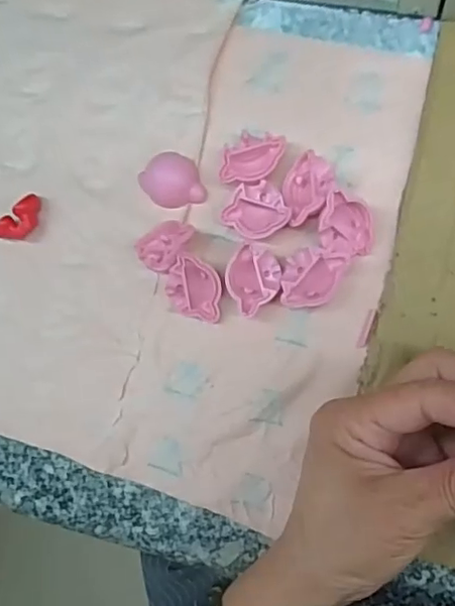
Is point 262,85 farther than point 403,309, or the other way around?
point 262,85

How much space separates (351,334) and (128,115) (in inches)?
6.73

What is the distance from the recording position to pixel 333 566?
0.225m

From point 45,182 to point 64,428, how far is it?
0.141 meters

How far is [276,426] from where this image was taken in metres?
0.300

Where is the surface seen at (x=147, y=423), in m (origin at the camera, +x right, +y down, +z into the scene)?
(-0.044, 0.067, 0.313)

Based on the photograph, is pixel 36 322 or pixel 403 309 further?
pixel 36 322

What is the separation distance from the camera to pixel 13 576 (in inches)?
45.20

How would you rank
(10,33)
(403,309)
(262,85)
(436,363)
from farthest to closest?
(10,33)
(262,85)
(403,309)
(436,363)

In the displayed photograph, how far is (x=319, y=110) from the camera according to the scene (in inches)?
12.67

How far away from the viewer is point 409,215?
0.300 metres

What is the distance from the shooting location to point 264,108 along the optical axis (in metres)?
0.329

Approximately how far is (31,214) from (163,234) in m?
0.079

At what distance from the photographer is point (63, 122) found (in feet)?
1.139

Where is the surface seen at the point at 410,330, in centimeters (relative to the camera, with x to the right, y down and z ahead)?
(9.2, 1.4, 28.9)

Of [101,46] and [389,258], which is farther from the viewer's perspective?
[101,46]

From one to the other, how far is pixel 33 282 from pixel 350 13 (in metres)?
0.223

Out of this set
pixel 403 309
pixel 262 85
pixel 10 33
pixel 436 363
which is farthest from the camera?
pixel 10 33

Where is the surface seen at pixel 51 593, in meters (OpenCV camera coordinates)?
(-0.372, 0.614, 1.157)

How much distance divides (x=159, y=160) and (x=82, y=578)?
1.129m

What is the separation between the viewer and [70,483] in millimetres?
319

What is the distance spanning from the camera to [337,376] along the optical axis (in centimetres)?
29.8

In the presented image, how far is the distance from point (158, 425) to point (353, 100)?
20.0 cm
